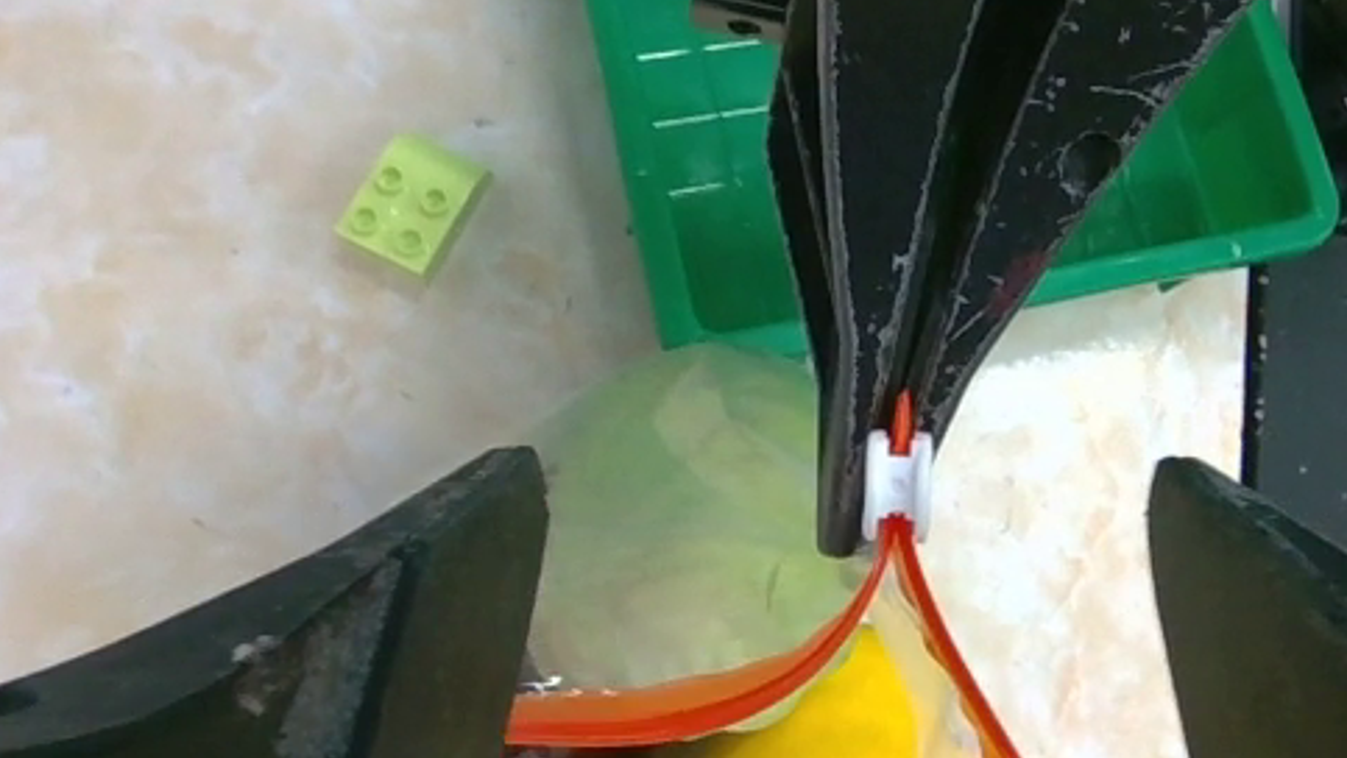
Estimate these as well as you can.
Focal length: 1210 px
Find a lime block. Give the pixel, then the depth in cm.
(414, 202), 39.9 cm
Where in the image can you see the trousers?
not in this picture
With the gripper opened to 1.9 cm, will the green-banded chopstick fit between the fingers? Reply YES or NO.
not in frame
